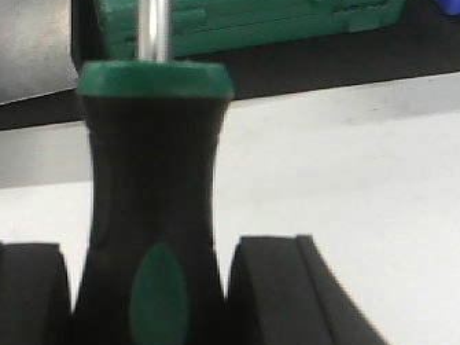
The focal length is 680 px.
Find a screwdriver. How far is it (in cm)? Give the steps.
Pixel: (151, 308)
Edges: (81, 100), (227, 103)
Apparent size = √((227 - 81)² + (103 - 100)²) = 146 px
True size ≈ 2.3 cm
Depth = focal length · true size / apparent size = 680 · 2.3 / 146 = 10.7 cm
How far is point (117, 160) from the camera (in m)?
0.10
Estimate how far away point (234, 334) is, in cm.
10.0
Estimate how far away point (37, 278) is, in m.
0.10
